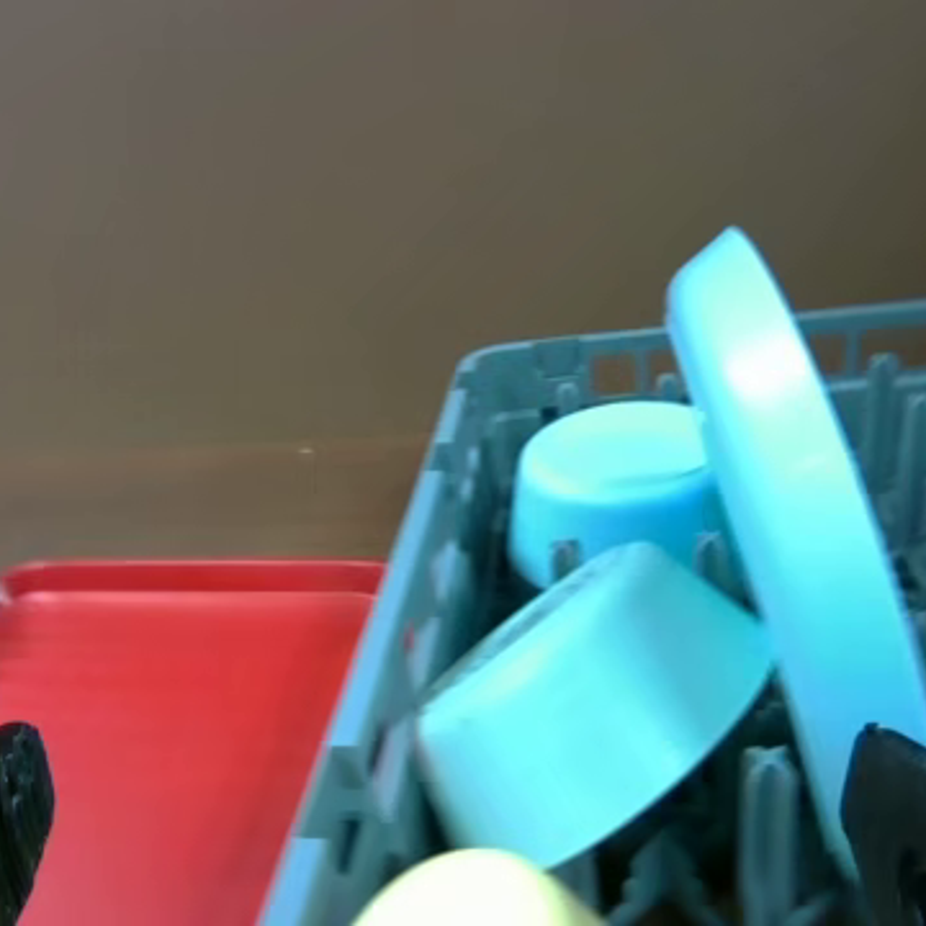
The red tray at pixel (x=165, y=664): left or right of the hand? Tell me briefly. Left.
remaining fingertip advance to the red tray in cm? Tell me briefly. Still 27.4cm.
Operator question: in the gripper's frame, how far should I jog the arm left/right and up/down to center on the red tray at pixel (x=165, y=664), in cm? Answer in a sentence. Move 14.7cm left and 20.2cm down.
